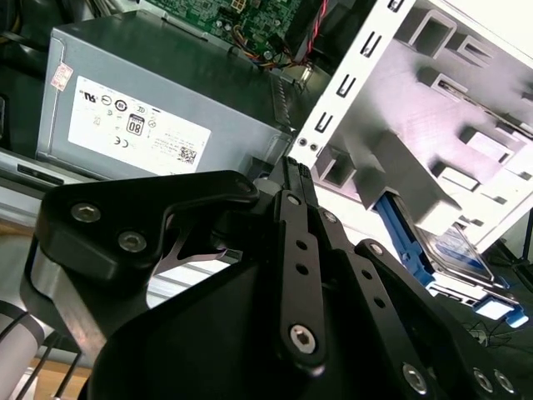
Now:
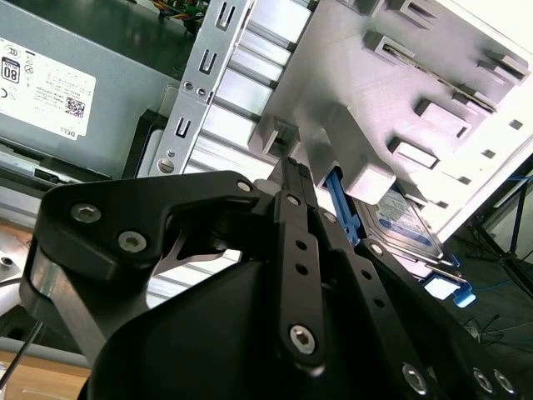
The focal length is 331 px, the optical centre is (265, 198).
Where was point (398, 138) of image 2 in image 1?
[443, 163]
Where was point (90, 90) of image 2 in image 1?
[204, 140]
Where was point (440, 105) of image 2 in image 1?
[484, 133]
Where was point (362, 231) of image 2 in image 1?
[424, 257]
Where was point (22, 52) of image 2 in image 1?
[148, 110]
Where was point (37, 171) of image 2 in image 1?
hidden
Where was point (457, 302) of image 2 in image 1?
[510, 323]
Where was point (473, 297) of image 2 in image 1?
[526, 318]
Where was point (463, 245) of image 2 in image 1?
hidden
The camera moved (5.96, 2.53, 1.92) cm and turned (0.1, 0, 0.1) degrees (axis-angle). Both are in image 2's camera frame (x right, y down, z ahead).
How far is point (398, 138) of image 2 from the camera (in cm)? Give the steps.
Same point in image 1: (443, 163)
Lens distortion: small
With the camera's turn undone = (443, 163) rotated by (-0.1, 0, -0.1) degrees = (443, 163)
Shift in x = 443 - 398 = 45 px
Pixels from centre = 443 - 265 = 178 px
Depth = (focal length · move right - pixels from centre · move ahead) / shift = (331 · 5.96 - 178 · 1.92) / 45 = (1972.76 - 341.76) / 45 = 1631 / 45 = 36.2 cm
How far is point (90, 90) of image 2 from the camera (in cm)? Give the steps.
Same point in image 1: (204, 140)
Lens distortion: small
With the camera's turn undone = (204, 140) rotated by (-0.1, 0, -0.1) degrees = (204, 141)
Shift in x = 204 - 90 = 114 px
Pixels from centre = 204 - 265 = -61 px
Depth = (focal length · move right - pixels from centre · move ahead) / shift = (331 · 5.96 - (-61) · 1.92) / 114 = (1972.76 - (-117.12)) / 114 = 2089.88 / 114 = 18.3 cm
